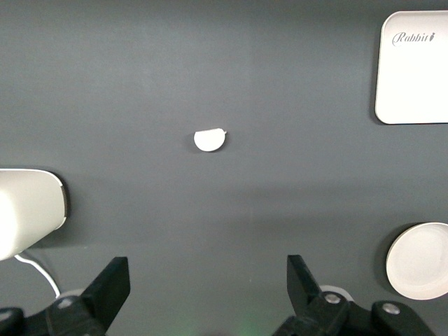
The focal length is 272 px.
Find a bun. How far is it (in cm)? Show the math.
Position in the image: (210, 140)
Edges: (194, 140), (224, 140)
Span in the image = 224 - 194 = 30 px
Physical span ~ 6.3 cm
Distance from the camera = focal length * physical span / span in the image = 272 * 6.3 / 30 = 57.1 cm
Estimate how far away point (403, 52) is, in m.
0.556
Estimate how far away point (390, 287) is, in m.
0.665
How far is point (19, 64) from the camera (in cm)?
53.5
